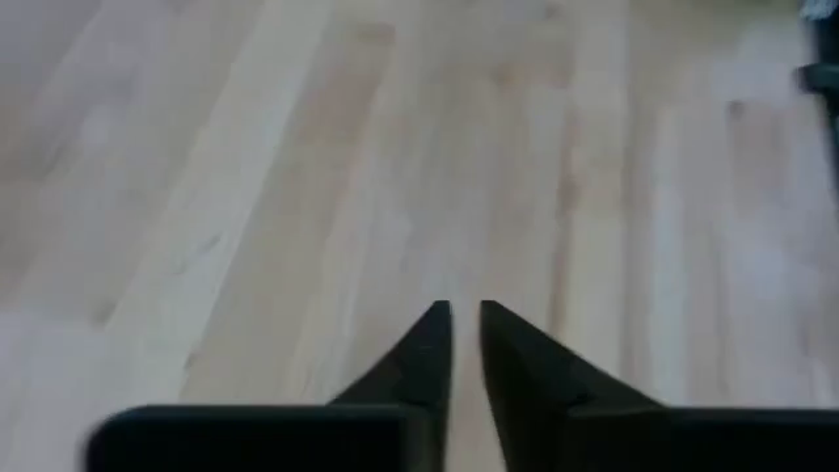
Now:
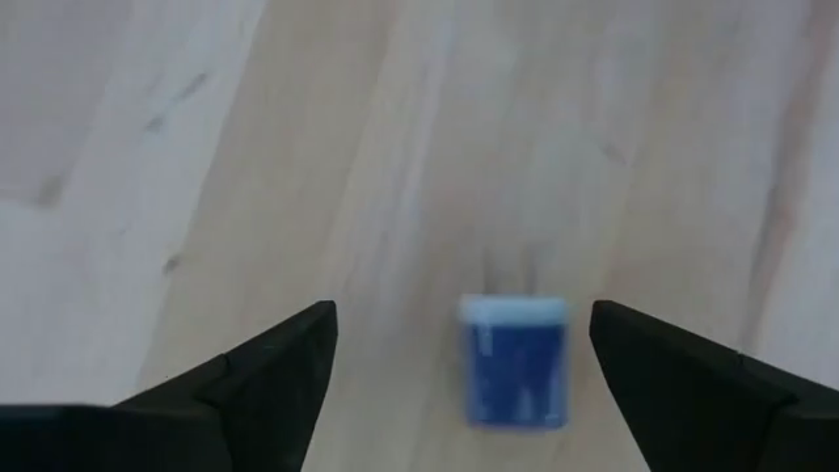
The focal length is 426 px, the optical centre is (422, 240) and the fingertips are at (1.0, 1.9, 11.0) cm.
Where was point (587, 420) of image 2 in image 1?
[462, 460]
